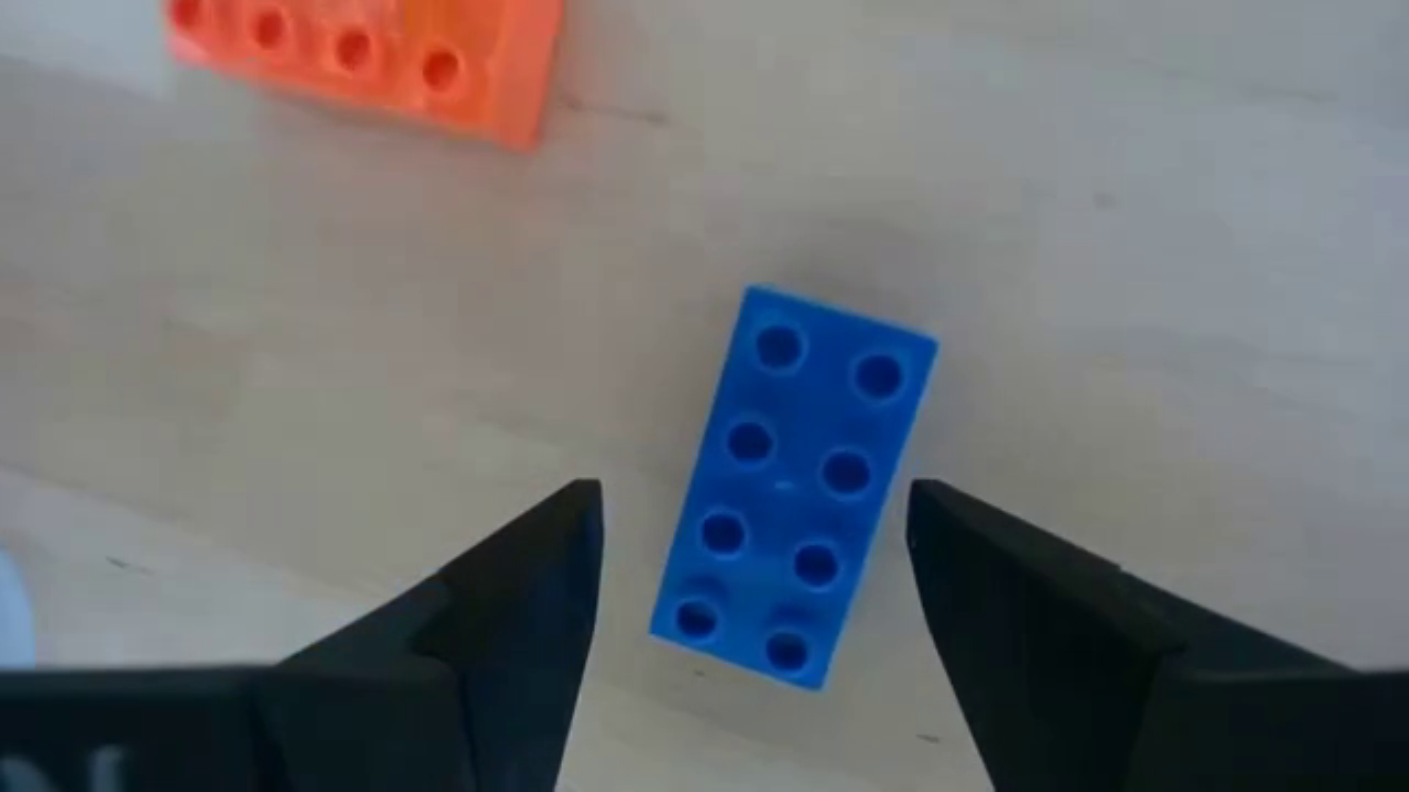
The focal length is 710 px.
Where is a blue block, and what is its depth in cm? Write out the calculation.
Pixel: (824, 375)
Edges: (726, 658), (844, 312)
Apparent size = sqrt((844 - 726)^2 + (658 - 312)^2) = 366 px
Physical size: about 6.2 cm
Distance = focal length * physical size / apparent size = 710 * 6.2 / 366 = 12.0 cm
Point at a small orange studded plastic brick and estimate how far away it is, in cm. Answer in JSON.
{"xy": [443, 62], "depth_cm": 12.5}
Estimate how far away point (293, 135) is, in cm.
14.9
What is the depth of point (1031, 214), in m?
0.124
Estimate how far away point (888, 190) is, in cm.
12.8
